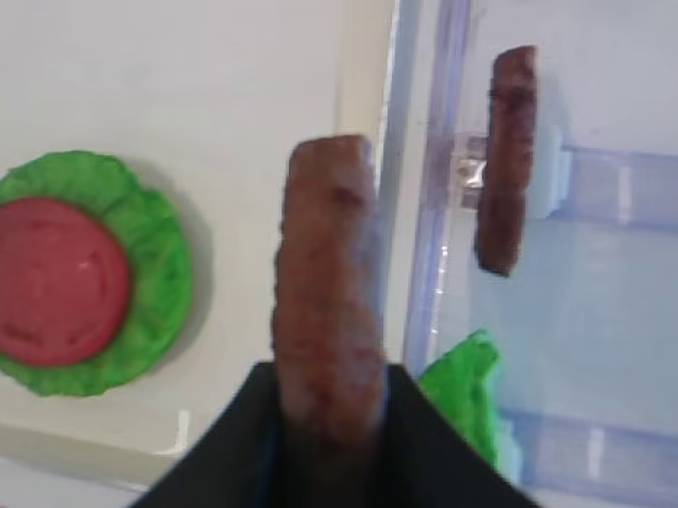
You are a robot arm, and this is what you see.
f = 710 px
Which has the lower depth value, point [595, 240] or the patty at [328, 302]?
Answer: the patty at [328, 302]
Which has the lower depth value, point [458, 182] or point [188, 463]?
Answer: point [188, 463]
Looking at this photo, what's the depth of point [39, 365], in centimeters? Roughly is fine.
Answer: 34 cm
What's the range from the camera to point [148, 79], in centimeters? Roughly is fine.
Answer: 36 cm
